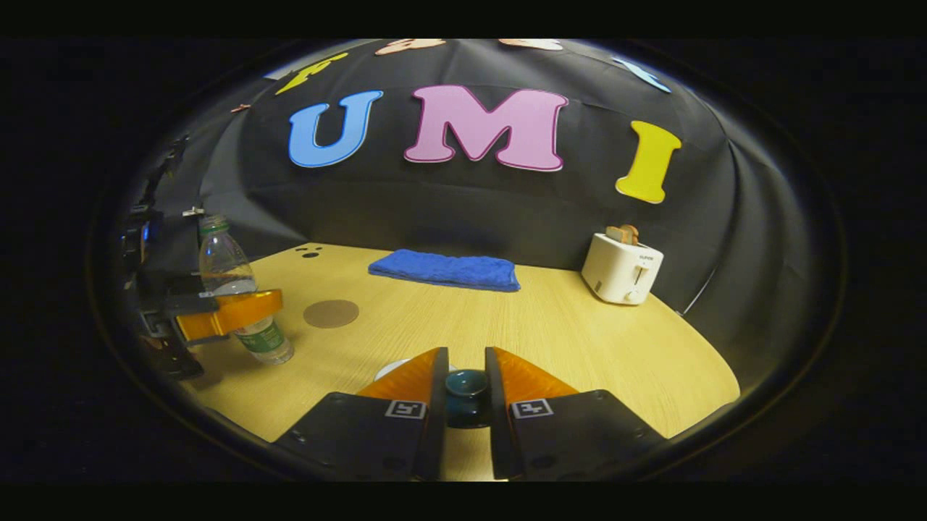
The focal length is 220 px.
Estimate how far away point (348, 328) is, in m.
0.284
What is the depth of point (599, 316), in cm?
36.5
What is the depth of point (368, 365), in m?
0.225
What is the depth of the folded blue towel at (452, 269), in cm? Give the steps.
Actual size ≈ 33.4 cm
Endpoints: (374, 262), (516, 276)
Size in the image = √((516 − 374)² + (276 − 262)²) = 143 px
Depth = focal length × actual size ÷ size in the image = 220 × 33.4 ÷ 143 = 51.4 cm
